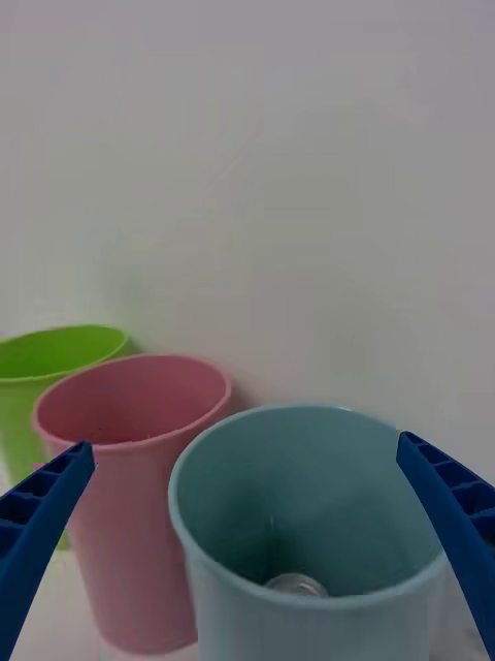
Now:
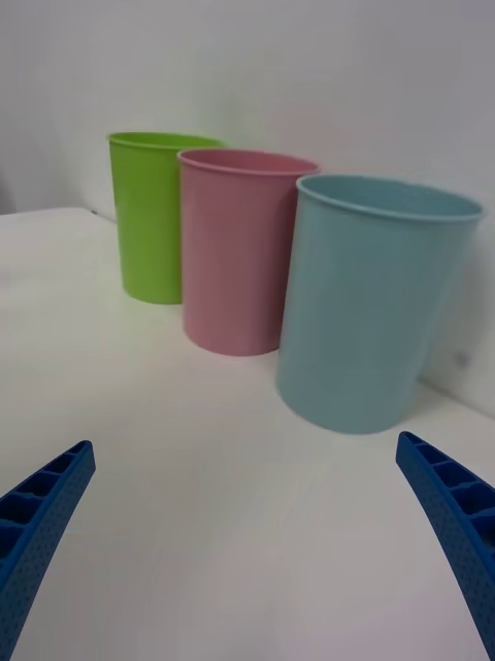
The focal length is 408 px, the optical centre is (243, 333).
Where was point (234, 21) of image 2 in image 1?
[118, 215]
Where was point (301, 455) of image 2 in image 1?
out of view
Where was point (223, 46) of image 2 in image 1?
[112, 239]
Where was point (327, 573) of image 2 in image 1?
out of view
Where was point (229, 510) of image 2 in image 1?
out of view
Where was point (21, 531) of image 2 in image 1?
on the gripper
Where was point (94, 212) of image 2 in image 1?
hidden
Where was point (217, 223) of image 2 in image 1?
[90, 509]
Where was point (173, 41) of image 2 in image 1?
[66, 232]
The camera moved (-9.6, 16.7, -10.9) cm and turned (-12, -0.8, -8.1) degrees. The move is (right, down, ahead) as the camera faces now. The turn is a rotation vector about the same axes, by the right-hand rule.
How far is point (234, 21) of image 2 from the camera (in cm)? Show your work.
In image 1: (118, 215)
Lens distortion: too large to triangulate
Estimated depth ≈ 52.6 cm
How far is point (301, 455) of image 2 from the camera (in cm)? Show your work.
In image 1: out of view, so can't triangulate
Estimated depth ≈ 37.1 cm
